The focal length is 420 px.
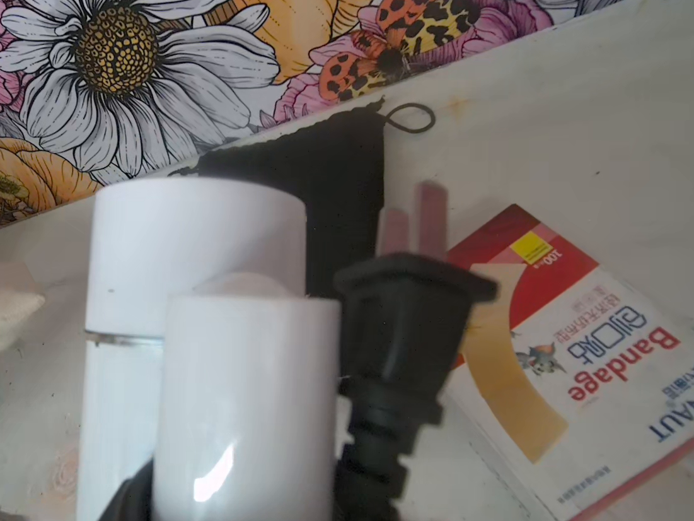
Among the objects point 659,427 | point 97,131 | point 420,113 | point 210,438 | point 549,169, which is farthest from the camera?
point 97,131

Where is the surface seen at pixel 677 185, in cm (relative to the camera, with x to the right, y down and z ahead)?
(19.8, -4.5, 33.0)

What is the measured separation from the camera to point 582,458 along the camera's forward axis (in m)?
0.23

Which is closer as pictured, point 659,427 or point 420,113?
point 659,427

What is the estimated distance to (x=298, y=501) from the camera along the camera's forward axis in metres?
0.07

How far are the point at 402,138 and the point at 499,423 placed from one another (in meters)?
0.24

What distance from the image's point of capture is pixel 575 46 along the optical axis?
1.337 feet

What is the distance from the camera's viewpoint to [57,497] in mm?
308

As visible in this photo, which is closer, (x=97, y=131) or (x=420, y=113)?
(x=420, y=113)

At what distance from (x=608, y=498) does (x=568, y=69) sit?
0.30 m

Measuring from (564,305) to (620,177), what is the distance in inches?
4.96

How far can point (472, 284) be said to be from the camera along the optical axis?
8.0 centimetres

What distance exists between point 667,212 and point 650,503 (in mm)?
161

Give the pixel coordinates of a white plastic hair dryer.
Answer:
(198,251)

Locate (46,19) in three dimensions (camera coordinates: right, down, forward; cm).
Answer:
(-29.1, -22.2, 35.1)

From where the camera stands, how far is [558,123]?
1.228ft

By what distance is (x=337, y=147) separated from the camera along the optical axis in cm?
38.7

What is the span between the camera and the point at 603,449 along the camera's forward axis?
230 millimetres
